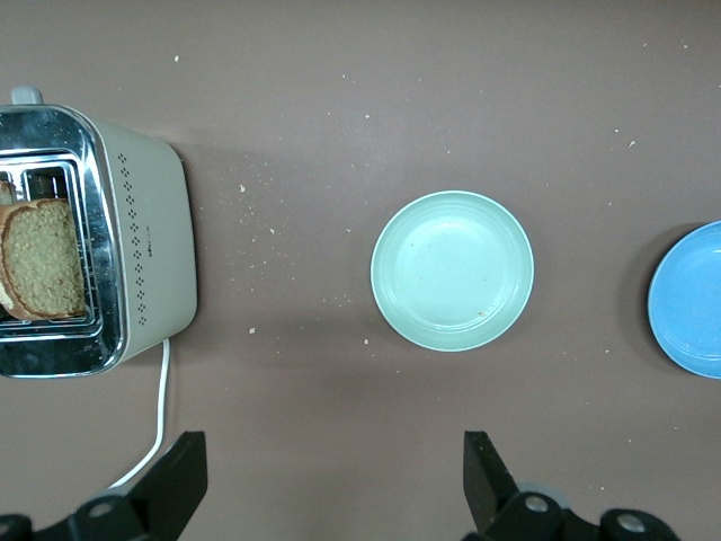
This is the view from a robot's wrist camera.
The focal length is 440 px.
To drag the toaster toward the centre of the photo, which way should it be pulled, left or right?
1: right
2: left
1
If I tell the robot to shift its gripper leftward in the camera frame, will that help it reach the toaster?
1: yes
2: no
1
